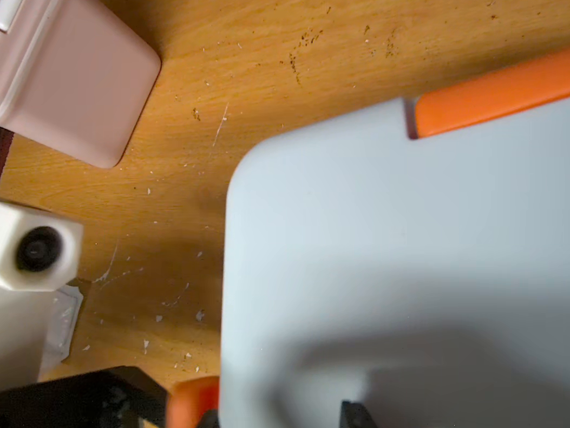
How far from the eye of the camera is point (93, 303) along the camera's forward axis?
37.6 cm

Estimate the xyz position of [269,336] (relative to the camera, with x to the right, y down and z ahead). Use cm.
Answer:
(-0.5, 3.5, 11.0)

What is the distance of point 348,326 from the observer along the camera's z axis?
0.336 feet

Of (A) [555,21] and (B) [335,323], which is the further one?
(A) [555,21]

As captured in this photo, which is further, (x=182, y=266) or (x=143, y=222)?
(x=143, y=222)

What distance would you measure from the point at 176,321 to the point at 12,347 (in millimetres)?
180

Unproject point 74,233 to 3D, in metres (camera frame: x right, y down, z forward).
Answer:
(-0.097, 0.009, 0.164)

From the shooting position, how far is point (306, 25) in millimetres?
334

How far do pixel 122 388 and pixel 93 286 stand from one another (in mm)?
251

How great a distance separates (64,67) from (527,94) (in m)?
0.393

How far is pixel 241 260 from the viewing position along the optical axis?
12.0 centimetres

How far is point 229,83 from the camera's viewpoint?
362 millimetres

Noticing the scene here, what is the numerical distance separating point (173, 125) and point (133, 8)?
8.27 inches

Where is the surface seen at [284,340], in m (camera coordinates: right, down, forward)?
(0.000, 0.035, 0.108)

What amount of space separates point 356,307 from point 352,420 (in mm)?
26

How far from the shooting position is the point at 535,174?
9.2 centimetres

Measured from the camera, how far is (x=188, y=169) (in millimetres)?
360

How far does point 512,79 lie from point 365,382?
84 mm

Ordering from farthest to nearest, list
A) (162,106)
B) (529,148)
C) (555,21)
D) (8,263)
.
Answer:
(162,106) → (555,21) → (8,263) → (529,148)

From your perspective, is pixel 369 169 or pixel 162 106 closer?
pixel 369 169

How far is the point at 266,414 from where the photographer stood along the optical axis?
4.15 inches

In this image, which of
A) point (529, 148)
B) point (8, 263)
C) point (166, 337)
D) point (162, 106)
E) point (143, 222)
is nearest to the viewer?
point (529, 148)

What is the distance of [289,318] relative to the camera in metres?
0.109
